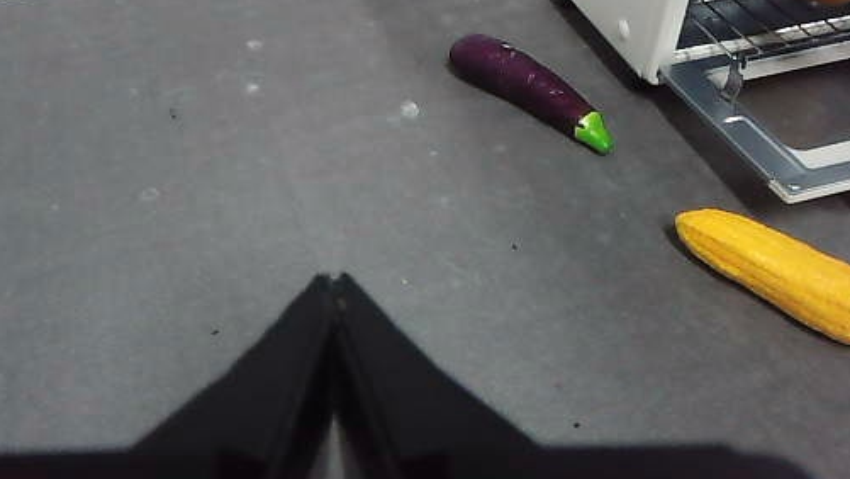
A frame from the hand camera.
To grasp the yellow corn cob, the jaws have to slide right.
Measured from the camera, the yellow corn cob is 46.2 cm away.
